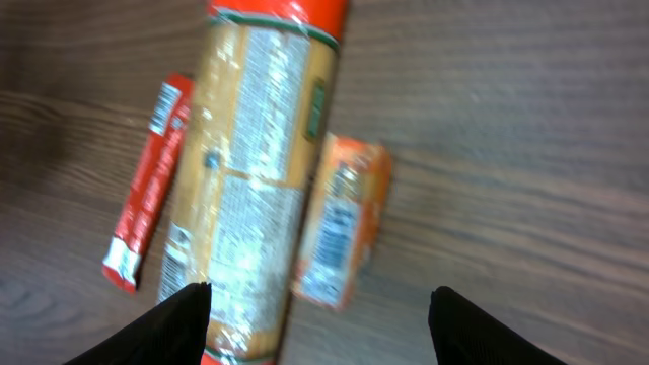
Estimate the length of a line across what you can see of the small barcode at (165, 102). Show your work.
Physical size ≈ 3.4 cm
Opposite edges: (154, 132), (172, 86)
Apparent size = √((172 - 154)² + (132 - 86)²) = 49 px
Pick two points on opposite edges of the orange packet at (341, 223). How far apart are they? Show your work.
Physical size ≈ 7.1 cm
Opposite edges: (321, 304), (362, 141)
Apparent size = √((362 - 321)² + (304 - 141)²) = 168 px
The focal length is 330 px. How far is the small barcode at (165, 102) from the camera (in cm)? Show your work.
Distance = focal length · physical size / apparent size = 330 · 3.4 / 49 = 22.9 cm
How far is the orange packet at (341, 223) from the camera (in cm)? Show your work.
Distance = focal length · physical size / apparent size = 330 · 7.1 / 168 = 13.9 cm
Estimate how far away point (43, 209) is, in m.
0.27
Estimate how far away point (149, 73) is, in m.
0.24
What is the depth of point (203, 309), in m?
0.09
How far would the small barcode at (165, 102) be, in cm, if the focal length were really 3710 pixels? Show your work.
Distance = focal length · physical size / apparent size = 3710 · 3.4 / 49 = 257.4 cm
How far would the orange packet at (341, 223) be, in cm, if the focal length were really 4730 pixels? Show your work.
Distance = focal length · physical size / apparent size = 4730 · 7.1 / 168 = 199.9 cm
